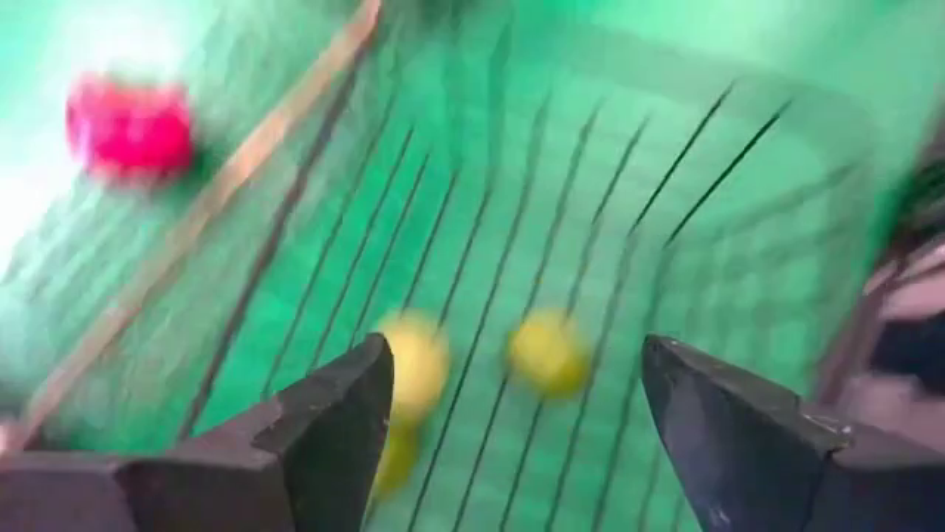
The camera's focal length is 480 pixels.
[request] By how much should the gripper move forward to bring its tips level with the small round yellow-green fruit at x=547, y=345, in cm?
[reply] 14.7
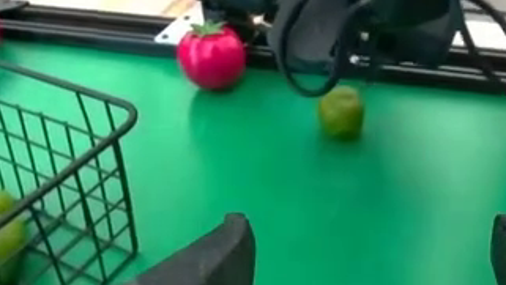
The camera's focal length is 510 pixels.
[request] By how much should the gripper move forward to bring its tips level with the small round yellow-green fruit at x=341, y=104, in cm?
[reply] 35.2
